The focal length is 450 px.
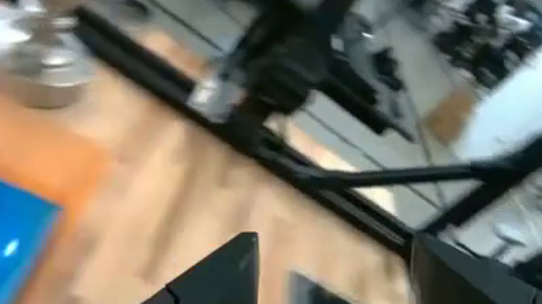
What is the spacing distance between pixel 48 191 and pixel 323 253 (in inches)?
14.13

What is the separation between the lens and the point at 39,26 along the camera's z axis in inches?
19.05

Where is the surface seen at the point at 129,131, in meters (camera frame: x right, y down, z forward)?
(-0.171, -0.024, 0.557)

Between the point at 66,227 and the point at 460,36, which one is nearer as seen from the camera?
the point at 66,227

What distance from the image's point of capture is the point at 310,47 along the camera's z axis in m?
0.612

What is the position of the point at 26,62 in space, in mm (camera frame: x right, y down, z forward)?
(-253, -92, 483)

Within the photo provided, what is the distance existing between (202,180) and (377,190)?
0.388m

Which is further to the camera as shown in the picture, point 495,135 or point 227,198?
point 495,135

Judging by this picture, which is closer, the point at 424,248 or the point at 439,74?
the point at 424,248

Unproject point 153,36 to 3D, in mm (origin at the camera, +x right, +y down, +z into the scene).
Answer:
(-187, -184, 737)

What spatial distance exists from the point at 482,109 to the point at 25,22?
4188 mm

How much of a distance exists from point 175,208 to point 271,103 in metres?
0.216

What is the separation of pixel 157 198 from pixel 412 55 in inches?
183.54

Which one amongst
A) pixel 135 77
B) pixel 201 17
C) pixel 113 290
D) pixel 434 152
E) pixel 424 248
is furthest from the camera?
pixel 434 152

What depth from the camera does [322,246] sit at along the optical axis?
633mm

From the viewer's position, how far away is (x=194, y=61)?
76.7 cm

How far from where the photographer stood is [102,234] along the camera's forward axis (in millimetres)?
434

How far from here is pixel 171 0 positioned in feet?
9.489

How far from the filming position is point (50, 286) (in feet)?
1.211

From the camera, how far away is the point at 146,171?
20.78 inches

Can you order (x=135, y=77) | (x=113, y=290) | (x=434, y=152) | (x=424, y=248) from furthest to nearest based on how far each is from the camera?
(x=434, y=152)
(x=135, y=77)
(x=113, y=290)
(x=424, y=248)

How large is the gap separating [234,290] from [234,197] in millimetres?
517

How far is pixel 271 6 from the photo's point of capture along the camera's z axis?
0.909 meters
